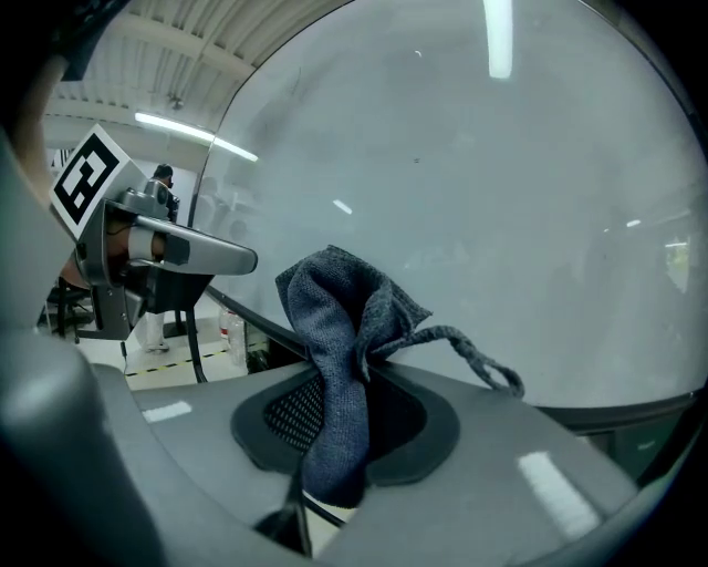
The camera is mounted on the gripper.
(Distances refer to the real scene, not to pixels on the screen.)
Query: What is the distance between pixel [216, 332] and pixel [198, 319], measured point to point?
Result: about 32.1 cm
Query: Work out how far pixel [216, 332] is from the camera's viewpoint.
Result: about 118.7 cm
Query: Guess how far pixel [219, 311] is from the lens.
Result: about 108.1 cm
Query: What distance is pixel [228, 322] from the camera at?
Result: about 103.8 cm
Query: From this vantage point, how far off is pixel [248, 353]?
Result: about 97.8 cm
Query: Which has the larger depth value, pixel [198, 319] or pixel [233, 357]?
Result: pixel [198, 319]
